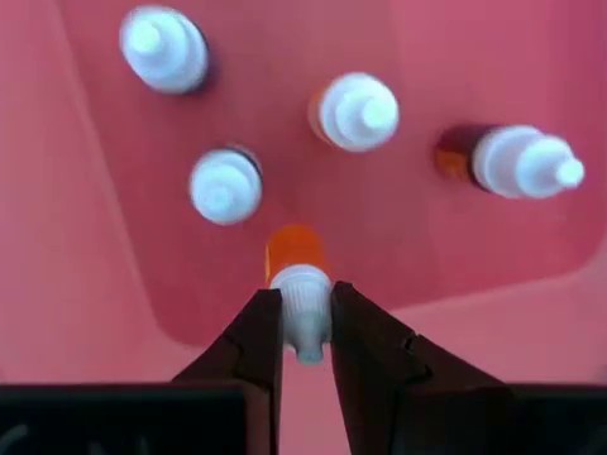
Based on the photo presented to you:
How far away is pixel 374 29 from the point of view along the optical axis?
0.420 feet

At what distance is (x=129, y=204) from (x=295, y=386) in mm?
92

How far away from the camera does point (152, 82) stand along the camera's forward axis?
0.09 m

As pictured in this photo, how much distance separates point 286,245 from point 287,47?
2.41 inches

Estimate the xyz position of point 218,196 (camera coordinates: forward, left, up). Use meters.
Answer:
(0.093, 0.020, 0.007)

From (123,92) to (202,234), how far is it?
0.05 meters

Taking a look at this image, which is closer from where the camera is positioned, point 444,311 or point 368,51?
point 368,51

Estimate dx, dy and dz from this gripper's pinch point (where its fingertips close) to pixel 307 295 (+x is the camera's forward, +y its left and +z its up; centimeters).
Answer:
(-0.6, -0.1, 0.2)

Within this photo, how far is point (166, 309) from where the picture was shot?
14.4 centimetres

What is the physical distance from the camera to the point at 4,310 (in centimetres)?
13.8

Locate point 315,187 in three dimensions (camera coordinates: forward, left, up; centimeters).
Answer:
(13.9, -0.4, 1.3)

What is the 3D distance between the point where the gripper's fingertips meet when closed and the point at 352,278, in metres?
0.04

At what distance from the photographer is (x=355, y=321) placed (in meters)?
0.08

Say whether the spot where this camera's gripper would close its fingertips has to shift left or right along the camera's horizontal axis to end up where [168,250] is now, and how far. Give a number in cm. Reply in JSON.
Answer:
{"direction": "left", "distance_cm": 4.7}

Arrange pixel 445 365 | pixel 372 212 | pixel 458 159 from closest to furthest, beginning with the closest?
1. pixel 445 365
2. pixel 458 159
3. pixel 372 212

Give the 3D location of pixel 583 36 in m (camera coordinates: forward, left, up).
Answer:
(0.135, -0.087, 0.060)

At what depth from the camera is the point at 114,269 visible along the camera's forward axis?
0.453ft

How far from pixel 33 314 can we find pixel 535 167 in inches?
6.46

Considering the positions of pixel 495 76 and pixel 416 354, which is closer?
pixel 416 354

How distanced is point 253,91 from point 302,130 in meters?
0.02

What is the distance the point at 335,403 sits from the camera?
0.16 metres

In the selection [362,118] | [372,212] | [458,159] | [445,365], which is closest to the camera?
[445,365]

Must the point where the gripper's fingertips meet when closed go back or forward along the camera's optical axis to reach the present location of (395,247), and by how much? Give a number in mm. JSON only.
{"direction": "forward", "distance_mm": 37}

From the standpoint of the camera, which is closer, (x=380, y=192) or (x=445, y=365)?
(x=445, y=365)

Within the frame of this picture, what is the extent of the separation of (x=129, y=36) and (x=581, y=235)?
15.7 cm

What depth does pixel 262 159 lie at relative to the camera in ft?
0.44

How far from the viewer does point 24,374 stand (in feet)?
0.48
